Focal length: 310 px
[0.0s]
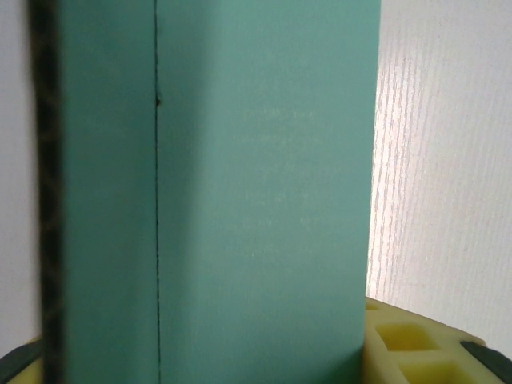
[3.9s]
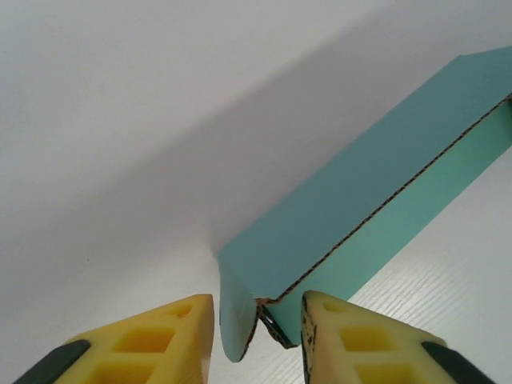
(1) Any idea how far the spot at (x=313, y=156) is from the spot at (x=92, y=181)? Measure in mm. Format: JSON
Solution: {"value_mm": 158}
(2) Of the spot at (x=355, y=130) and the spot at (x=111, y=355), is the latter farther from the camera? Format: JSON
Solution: {"value": false}
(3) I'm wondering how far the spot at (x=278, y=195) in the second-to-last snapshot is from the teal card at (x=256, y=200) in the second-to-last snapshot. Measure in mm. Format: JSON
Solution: {"value_mm": 4}
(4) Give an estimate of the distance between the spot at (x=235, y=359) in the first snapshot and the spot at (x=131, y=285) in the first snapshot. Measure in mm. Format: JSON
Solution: {"value_mm": 25}
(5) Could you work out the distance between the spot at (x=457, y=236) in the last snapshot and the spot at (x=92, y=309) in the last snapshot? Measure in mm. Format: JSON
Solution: {"value_mm": 266}
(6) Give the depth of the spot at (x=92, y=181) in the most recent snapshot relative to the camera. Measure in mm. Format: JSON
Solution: {"value_mm": 214}
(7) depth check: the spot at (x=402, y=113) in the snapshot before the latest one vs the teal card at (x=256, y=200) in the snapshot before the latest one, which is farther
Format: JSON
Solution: {"value": "spot at (x=402, y=113) in the snapshot before the latest one"}
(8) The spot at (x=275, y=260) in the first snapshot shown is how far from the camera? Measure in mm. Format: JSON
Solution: {"value_mm": 61}
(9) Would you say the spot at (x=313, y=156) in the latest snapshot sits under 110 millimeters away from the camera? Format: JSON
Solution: {"value": false}
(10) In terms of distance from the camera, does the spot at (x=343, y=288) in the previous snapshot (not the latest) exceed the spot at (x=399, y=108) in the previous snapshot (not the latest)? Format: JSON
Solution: {"value": false}
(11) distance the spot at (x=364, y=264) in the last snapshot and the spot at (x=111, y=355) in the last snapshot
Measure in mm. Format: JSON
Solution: {"value_mm": 193}
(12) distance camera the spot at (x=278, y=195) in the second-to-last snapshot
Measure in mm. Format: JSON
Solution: {"value_mm": 60}
